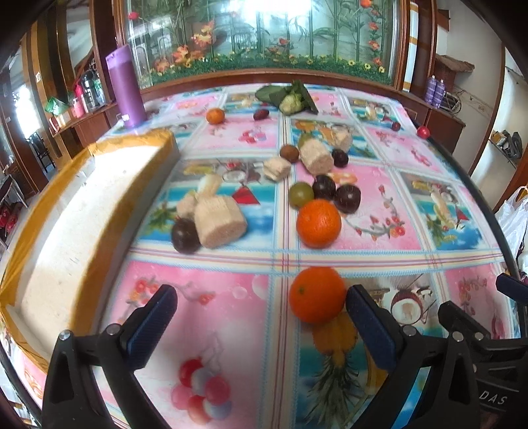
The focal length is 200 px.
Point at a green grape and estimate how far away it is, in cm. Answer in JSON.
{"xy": [301, 195], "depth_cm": 16.9}
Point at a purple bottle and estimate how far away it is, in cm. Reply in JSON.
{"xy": [125, 90], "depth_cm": 30.7}
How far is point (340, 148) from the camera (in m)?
0.233
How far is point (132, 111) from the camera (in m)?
0.353
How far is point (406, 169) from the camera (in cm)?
22.8
